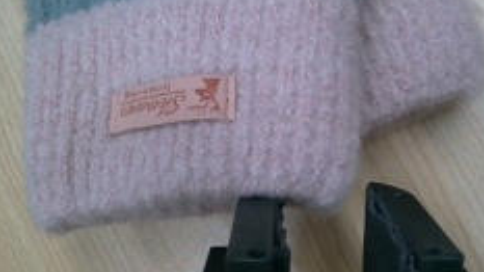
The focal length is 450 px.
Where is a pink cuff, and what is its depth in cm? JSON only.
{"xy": [187, 148], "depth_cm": 10.6}
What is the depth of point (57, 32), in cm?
11.3
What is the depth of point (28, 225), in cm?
14.0
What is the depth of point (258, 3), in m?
0.109
